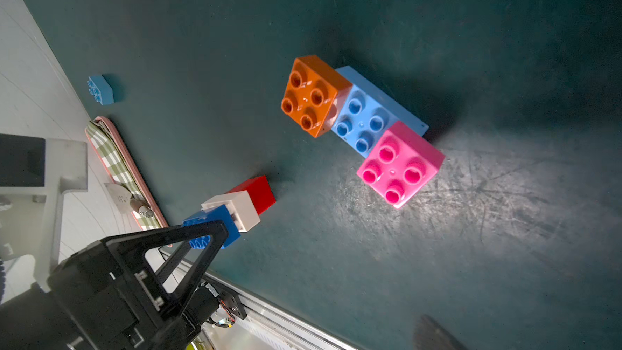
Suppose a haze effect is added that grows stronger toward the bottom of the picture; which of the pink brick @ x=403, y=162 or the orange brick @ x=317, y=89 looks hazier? The pink brick.
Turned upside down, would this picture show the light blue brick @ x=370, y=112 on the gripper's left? Yes.
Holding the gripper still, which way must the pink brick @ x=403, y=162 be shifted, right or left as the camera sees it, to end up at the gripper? Left.
